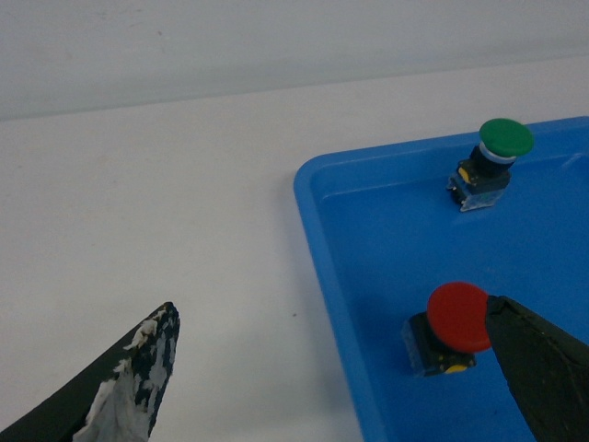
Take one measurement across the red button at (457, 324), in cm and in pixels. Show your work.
Actual size ≈ 3.6 cm
Edges: (456, 282), (459, 351)
Size in pixels = √((459 − 456)² + (351 − 282)²) = 69 px
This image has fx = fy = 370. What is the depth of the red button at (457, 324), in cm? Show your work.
Distance = focal length × actual size ÷ size in pixels = 370 × 3.6 ÷ 69 = 19.3 cm
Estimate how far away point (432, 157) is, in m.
0.323
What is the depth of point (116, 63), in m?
0.383
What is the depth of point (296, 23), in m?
0.396
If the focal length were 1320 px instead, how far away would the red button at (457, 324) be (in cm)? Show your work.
Distance = focal length × actual size ÷ size in pixels = 1320 × 3.6 ÷ 69 = 68.9 cm
